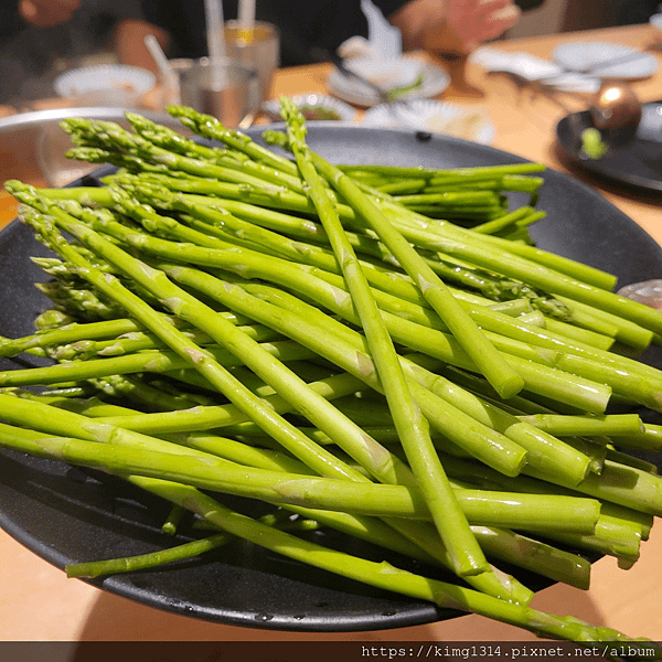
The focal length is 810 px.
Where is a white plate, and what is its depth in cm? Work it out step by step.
Location: (434, 119)
Edge pixels: (366, 110), (493, 127)
Size in the image = √((493 - 366)² + (127 - 110)²) = 128 px
Physical size ≈ 12.2 cm
Depth = focal length · physical size / size in the image = 810 · 12.2 / 128 = 77.2 cm
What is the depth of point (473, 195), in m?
0.504
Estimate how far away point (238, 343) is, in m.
0.428
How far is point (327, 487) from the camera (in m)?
0.403
